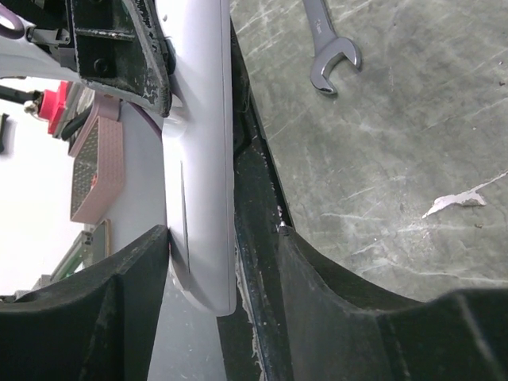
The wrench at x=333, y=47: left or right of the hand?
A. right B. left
A.
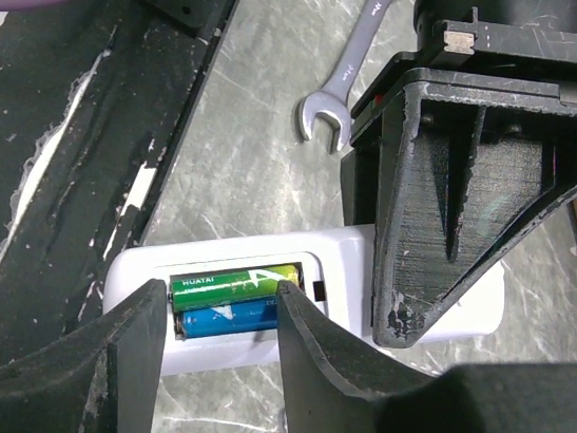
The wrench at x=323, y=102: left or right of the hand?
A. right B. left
A.
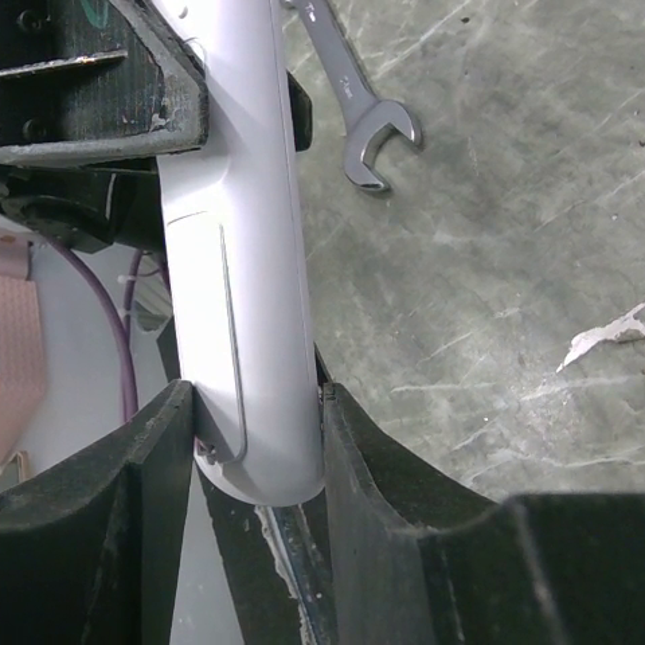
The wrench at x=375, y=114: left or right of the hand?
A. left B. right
B.
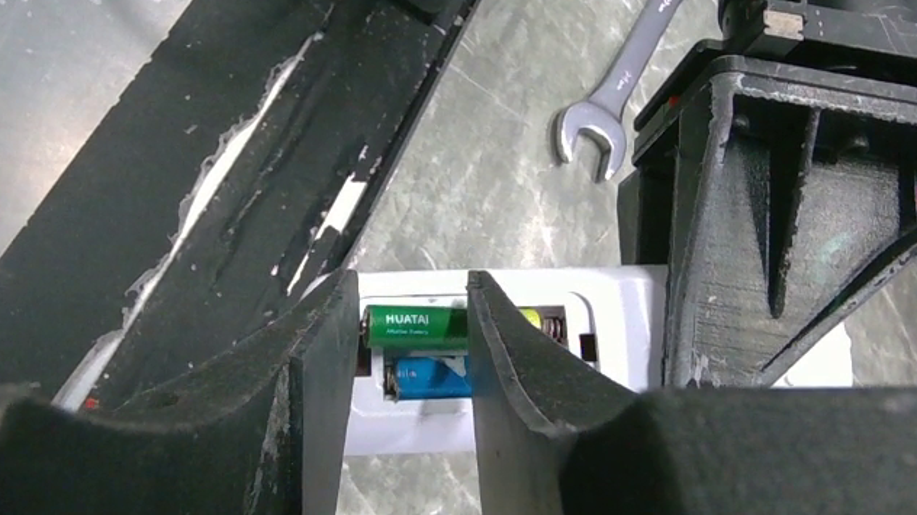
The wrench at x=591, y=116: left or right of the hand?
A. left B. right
B.
